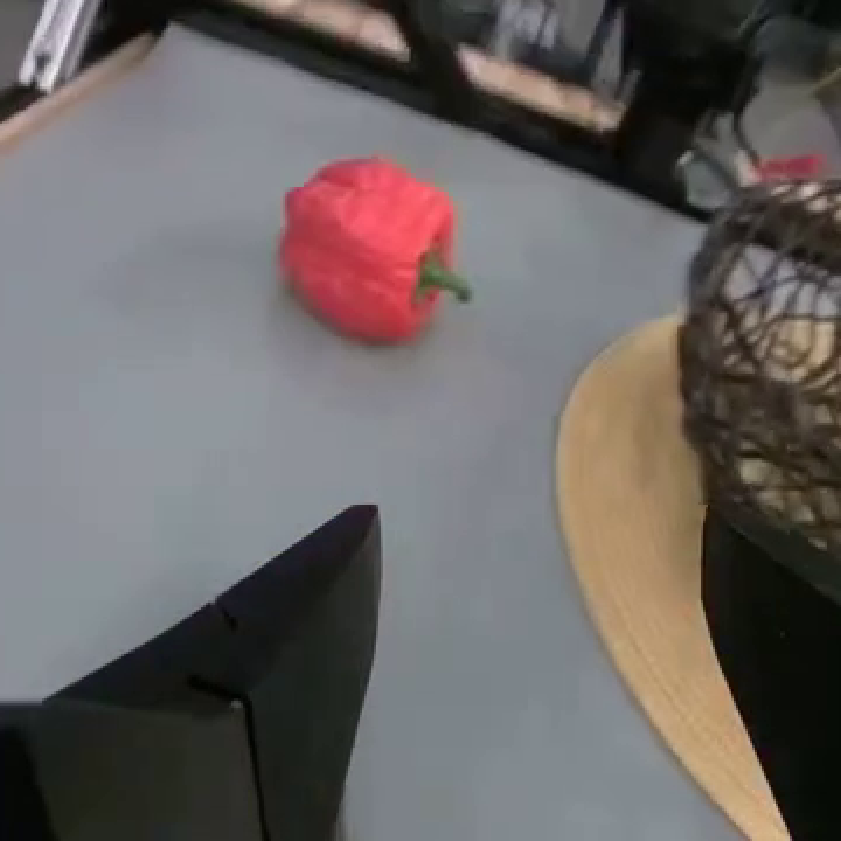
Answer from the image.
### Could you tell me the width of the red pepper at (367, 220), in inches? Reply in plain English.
In reality, the red pepper at (367, 220) is 3.1 inches wide.

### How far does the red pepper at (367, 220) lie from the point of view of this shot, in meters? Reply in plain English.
The red pepper at (367, 220) sits 0.328 meters from the camera.

